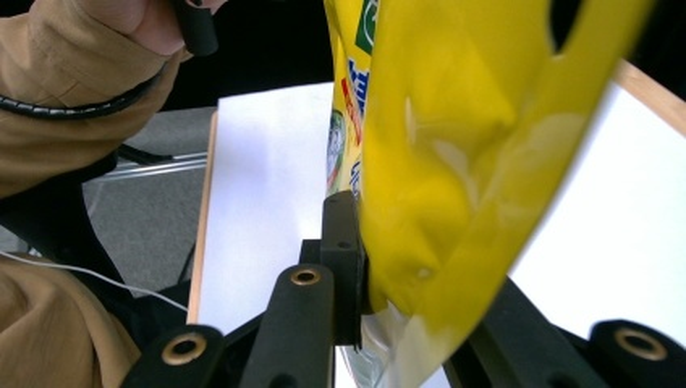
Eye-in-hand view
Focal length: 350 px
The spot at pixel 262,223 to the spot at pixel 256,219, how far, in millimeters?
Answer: About 9 millimeters.
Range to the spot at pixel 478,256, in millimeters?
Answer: I'd say 56 millimeters.
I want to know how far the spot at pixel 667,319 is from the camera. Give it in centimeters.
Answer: Close to 25.4 centimeters.
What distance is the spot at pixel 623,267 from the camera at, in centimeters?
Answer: Approximately 28.1 centimeters.
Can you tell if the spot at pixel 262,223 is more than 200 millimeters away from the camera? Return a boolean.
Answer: true
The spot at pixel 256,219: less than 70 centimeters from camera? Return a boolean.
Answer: true
